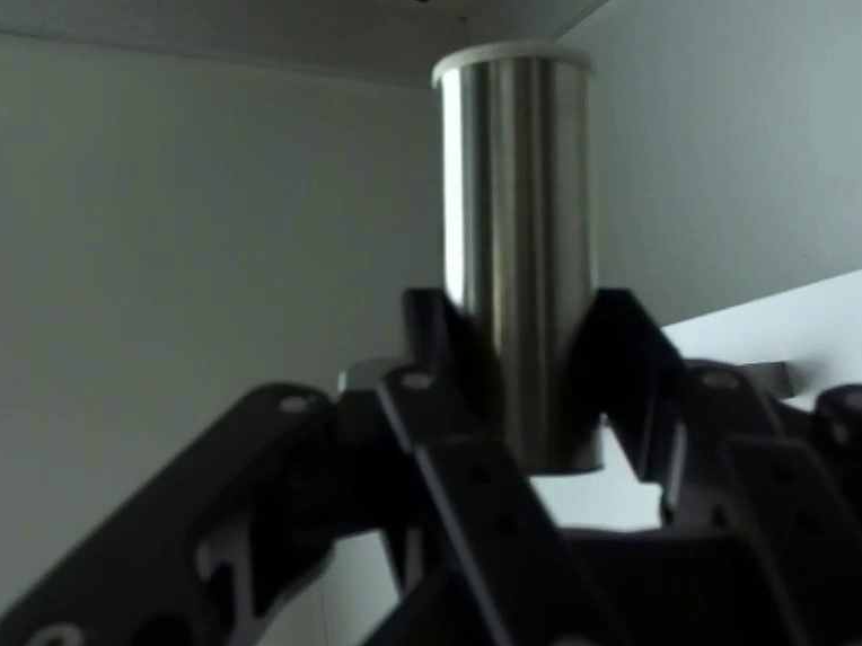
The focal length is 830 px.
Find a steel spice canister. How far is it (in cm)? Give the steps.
Location: (516, 165)
Edge pixels: (444, 260), (594, 257)
Span in the image = sqrt((594 - 444)^2 + (260 - 257)^2) = 150 px
Physical span: about 2.8 cm
Distance from the camera = focal length * physical span / span in the image = 830 * 2.8 / 150 = 15.5 cm
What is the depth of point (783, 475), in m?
0.096
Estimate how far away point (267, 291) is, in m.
0.850
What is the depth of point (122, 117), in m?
0.823
